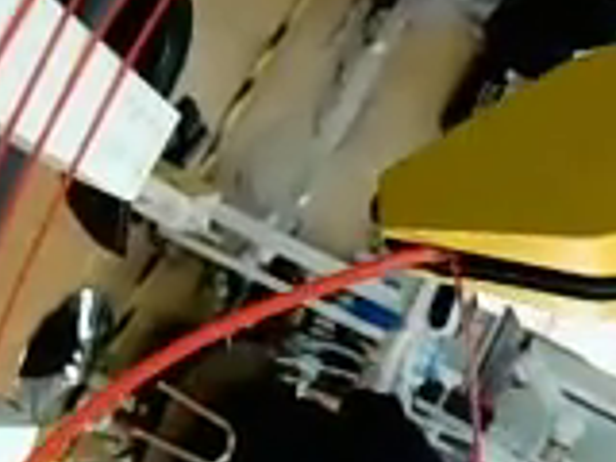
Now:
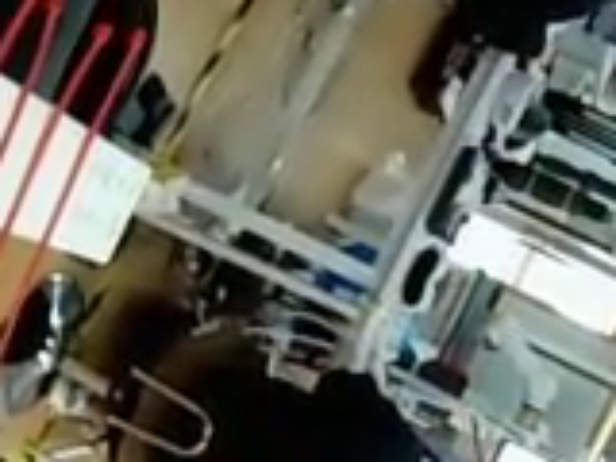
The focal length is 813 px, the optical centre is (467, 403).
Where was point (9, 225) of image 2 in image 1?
[41, 144]
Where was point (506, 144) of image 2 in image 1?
hidden
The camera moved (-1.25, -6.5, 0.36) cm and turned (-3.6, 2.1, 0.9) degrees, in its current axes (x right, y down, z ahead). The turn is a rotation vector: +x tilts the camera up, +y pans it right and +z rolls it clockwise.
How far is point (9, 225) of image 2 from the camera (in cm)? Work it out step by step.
Same point in image 1: (41, 144)
Lens distortion: too large to triangulate
Estimated depth ≈ 32.2 cm
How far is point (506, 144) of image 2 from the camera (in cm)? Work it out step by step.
Same point in image 1: hidden, so can't triangulate
Estimated depth ≈ 199.1 cm
